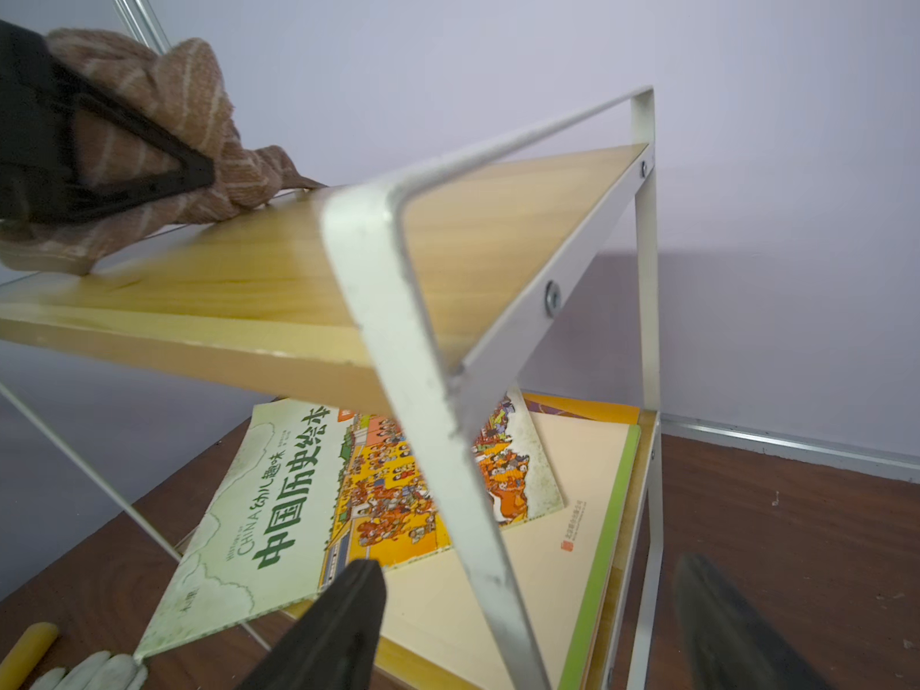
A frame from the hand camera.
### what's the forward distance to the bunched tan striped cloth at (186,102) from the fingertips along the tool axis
About 17.0 centimeters

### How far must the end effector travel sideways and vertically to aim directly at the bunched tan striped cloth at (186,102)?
17.0 centimeters to the left / 10.3 centimeters up

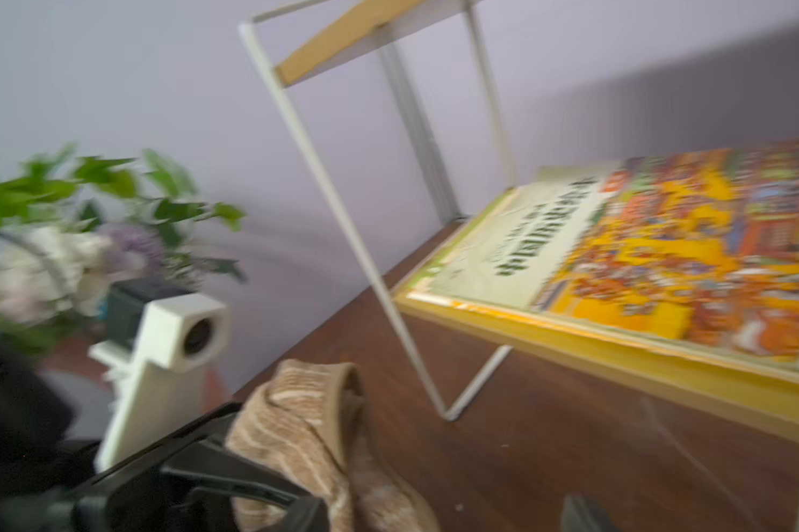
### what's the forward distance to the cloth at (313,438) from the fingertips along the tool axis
About 6.5 centimeters

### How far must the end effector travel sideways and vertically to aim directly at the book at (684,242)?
14.8 centimeters to the right / 2.1 centimeters up

